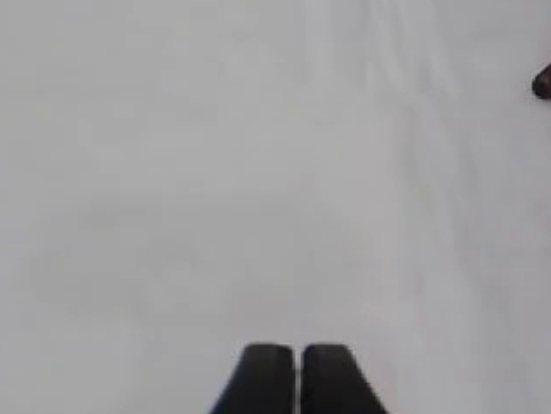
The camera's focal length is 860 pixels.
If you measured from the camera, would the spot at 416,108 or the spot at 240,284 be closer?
The spot at 240,284
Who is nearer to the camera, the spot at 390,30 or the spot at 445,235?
The spot at 445,235
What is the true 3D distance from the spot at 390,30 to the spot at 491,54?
About 3.8cm
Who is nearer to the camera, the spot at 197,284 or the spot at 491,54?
The spot at 197,284
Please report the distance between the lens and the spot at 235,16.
About 29.7cm
